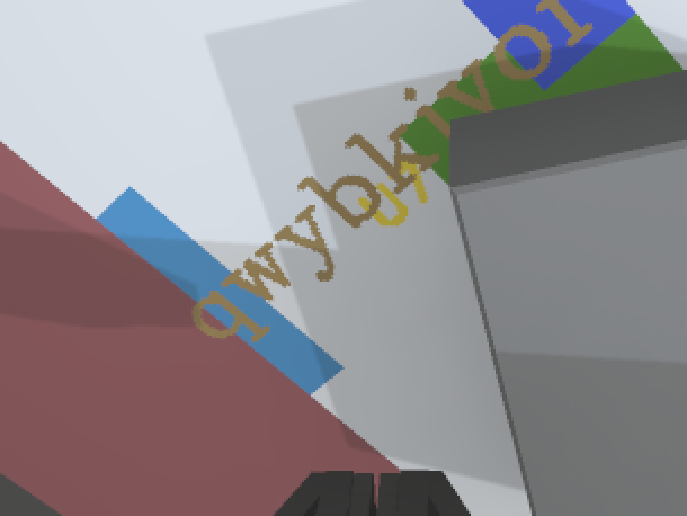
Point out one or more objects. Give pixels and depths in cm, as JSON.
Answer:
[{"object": "block", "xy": [645, 327], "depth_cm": 10.6}]

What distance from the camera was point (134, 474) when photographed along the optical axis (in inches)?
6.03

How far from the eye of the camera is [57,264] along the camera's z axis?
136 mm

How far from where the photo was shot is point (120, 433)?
14.9cm

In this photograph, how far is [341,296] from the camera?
13.4cm

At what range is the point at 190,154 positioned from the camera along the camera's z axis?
0.13 metres

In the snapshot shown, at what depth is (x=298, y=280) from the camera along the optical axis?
13.3 cm

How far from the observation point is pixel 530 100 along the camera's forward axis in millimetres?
117
